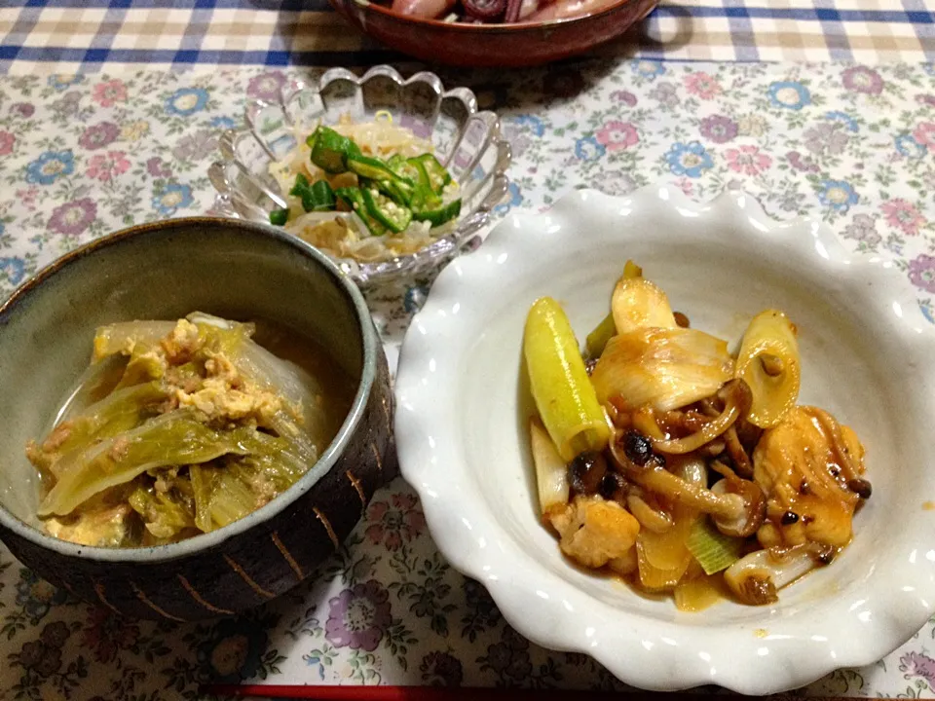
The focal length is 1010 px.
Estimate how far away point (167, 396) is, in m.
0.33
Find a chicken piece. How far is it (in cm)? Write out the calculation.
Position in the image: (808, 479)
Edge pixels: (808, 407), (808, 540)
Apparent span = 540 - 407 = 133 px
Physical span ≈ 4.4 cm
Distance from the camera = focal length * physical span / apparent span = 1010 * 4.4 / 133 = 33.4 cm
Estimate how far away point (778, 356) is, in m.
0.35
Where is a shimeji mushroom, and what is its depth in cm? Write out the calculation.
Position in the image: (715, 502)
Edge pixels: (610, 446), (762, 522)
Apparent span = sqrt((762 - 610)^2 + (522 - 446)^2) = 170 px
Physical span ≈ 5.5 cm
Distance from the camera = focal length * physical span / apparent span = 1010 * 5.5 / 170 = 32.7 cm
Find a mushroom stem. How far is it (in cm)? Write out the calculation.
Position in the image: (677, 486)
Edge pixels: (611, 455), (742, 515)
Apparent span = sqrt((742 - 611)^2 + (515 - 455)^2) = 144 px
Physical span ≈ 4.7 cm
Distance from the camera = focal length * physical span / apparent span = 1010 * 4.7 / 144 = 33.0 cm
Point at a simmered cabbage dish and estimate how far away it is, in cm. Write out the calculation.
Position in the image: (184, 429)
Edge pixels: (44, 488), (336, 365)
Apparent span = sqrt((336 - 44)^2 + (488 - 365)^2) = 317 px
Physical span ≈ 10.0 cm
Distance from the camera = focal length * physical span / apparent span = 1010 * 10.0 / 317 = 31.9 cm
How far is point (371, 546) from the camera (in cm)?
35.9
